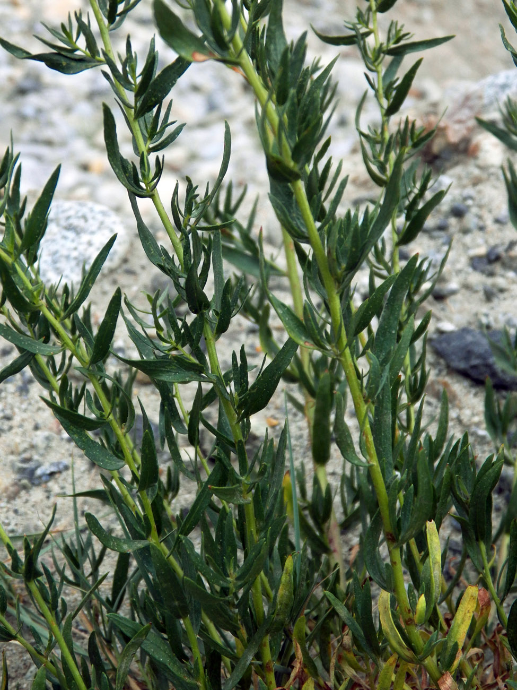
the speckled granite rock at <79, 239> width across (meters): 0.06
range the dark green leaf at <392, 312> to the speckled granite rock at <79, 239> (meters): 0.41
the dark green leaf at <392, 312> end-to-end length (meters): 0.04
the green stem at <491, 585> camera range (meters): 0.40
